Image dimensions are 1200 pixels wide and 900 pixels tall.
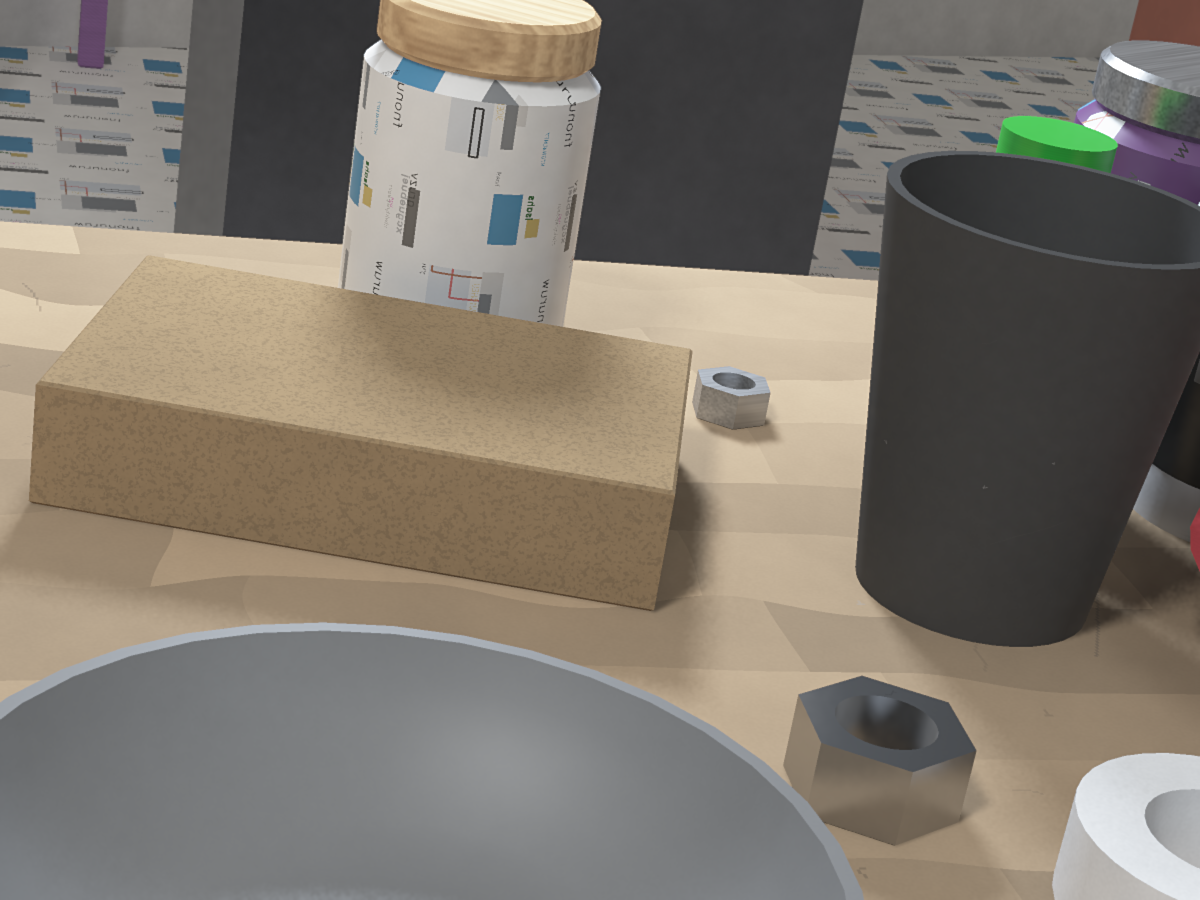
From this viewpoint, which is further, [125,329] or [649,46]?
[649,46]

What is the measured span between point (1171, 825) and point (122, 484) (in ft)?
0.789

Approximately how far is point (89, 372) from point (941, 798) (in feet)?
0.703

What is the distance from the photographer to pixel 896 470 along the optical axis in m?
0.525

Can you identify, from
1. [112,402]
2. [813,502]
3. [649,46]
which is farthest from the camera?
[649,46]

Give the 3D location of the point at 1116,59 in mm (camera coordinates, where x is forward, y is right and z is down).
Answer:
(635, 144, -109)

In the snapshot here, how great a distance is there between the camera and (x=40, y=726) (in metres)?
0.382

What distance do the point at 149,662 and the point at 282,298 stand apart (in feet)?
0.639

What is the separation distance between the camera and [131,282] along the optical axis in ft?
1.885

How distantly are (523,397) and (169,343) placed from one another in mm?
85

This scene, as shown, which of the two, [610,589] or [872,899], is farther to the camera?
[610,589]

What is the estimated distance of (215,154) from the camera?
165.1 cm

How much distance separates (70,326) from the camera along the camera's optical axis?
0.623 m

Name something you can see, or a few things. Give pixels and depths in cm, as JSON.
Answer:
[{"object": "nut", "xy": [731, 397], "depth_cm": 62.5}, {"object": "jar", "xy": [473, 155], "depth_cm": 58.8}]

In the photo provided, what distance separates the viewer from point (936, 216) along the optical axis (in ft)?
1.623

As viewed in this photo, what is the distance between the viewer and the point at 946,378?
505mm

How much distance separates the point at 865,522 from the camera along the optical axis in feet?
1.783

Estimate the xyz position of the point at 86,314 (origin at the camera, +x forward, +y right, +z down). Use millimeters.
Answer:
(633, -142, -38)
